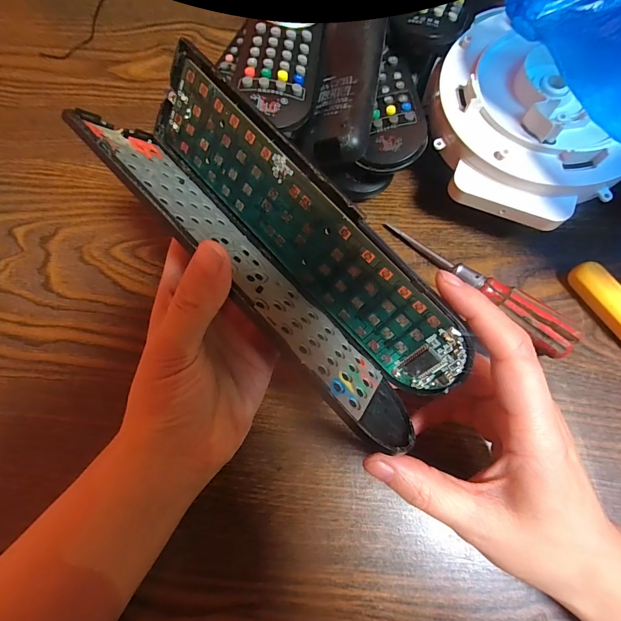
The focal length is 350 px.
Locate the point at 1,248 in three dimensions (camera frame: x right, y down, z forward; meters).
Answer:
(-0.239, -0.048, 0.273)

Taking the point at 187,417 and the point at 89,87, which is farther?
the point at 89,87

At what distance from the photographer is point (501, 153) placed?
8.31 inches

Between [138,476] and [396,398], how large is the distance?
121mm

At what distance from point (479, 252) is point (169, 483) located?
0.243 m

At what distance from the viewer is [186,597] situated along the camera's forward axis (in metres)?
0.205

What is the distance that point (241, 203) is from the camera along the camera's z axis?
176mm

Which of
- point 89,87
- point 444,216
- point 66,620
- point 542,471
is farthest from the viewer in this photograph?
point 89,87

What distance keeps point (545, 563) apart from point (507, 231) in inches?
8.10

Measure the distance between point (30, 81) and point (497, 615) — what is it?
530mm

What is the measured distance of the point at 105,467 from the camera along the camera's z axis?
15.9cm

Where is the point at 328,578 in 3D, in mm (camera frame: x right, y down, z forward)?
(11, 158, 208)

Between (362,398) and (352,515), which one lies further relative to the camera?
(352,515)

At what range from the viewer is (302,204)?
0.516 ft

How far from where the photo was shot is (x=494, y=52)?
22.9cm

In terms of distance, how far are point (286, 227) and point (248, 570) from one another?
0.201m

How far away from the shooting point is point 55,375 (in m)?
0.247

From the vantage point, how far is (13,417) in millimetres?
238

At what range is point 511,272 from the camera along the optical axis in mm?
252

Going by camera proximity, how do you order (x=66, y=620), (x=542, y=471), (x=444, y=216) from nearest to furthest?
(x=542, y=471) → (x=66, y=620) → (x=444, y=216)

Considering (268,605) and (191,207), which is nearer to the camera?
(191,207)

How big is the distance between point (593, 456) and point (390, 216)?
8.04 inches

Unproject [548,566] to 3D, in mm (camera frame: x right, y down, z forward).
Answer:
(94, 101, 139)
